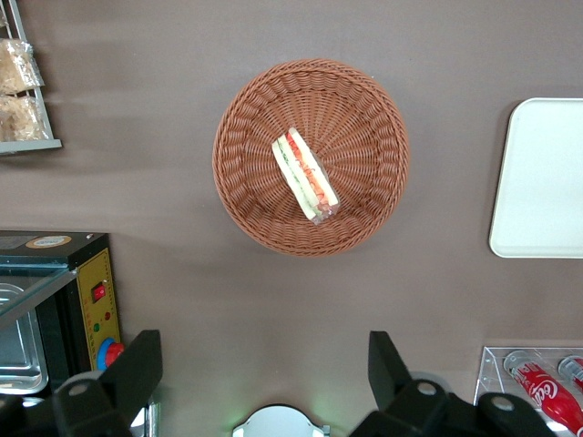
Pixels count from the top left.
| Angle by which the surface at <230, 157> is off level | 59° |
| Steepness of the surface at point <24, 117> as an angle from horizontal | 15° |
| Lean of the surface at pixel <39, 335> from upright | 73° |
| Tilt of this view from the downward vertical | 15° |
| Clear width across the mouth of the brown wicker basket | 27 cm |
